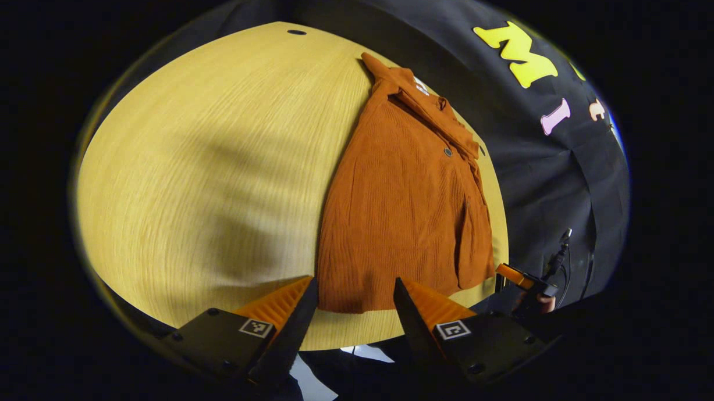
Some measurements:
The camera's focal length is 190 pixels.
The spot at (263, 283) appears at a camera distance of ten centimetres.
Going straight from the spot at (441, 91) to the spot at (347, 99) covers sixty-one centimetres.
Of the spot at (453, 240) and the spot at (331, 154), the camera is farther from the spot at (453, 240).
In this image, the depth of the spot at (347, 99) is roughly twenty-one centimetres.
Of the spot at (439, 75) and the spot at (385, 161), the shallower in depth is the spot at (385, 161).
The camera sees the spot at (441, 91) at a depth of fifty-seven centimetres.
The vector from the spot at (385, 161) to the spot at (331, 154) has a length of six centimetres.
